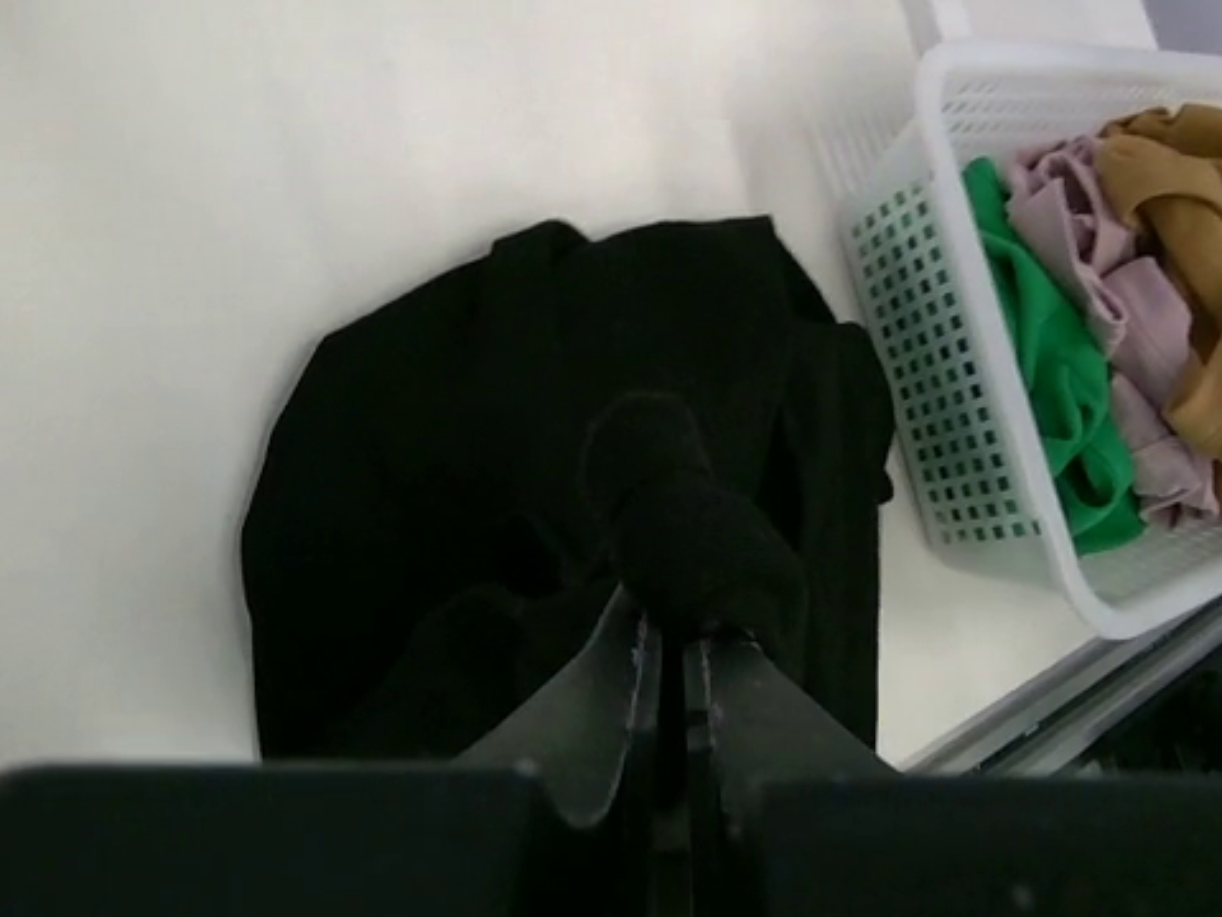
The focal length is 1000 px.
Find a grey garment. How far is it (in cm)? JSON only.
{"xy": [1139, 319], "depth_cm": 44.8}
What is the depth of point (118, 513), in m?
0.311
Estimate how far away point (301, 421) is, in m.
0.334
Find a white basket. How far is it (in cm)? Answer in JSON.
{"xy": [991, 100], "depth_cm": 45.7}
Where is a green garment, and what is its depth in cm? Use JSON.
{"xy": [1060, 357], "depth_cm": 43.7}
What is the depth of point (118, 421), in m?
0.316
